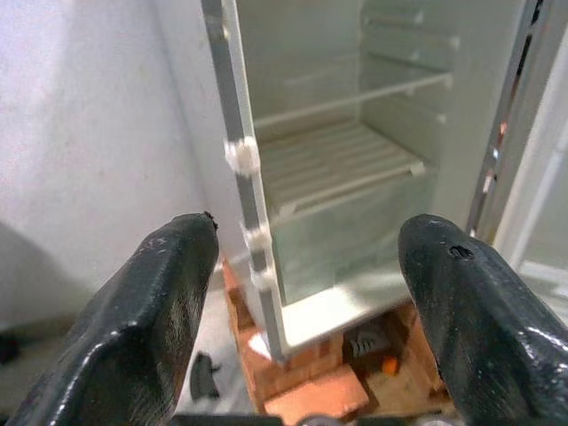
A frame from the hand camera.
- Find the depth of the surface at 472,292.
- About 0.07 metres
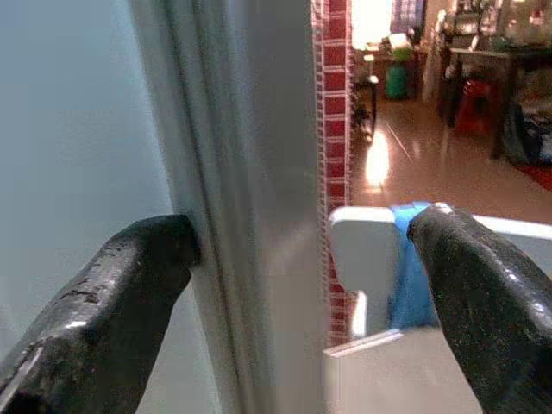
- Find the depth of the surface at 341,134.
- About 0.72 metres
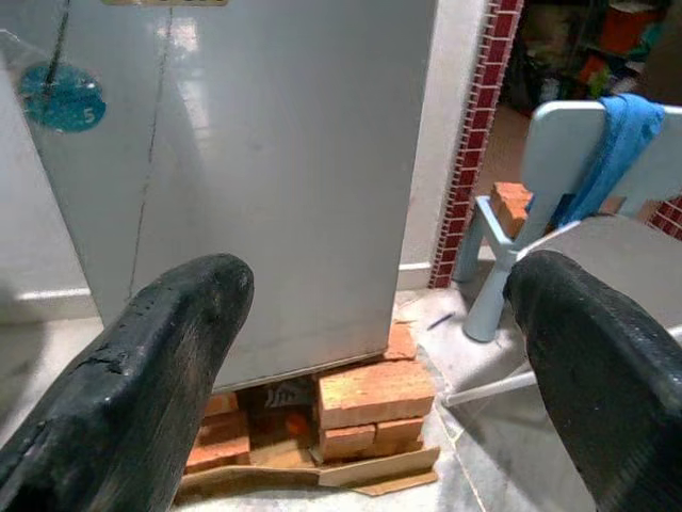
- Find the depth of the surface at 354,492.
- About 0.80 metres
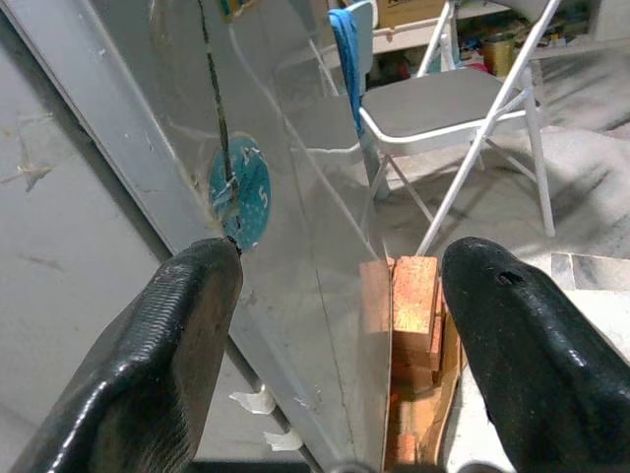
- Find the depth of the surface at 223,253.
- About 0.09 metres
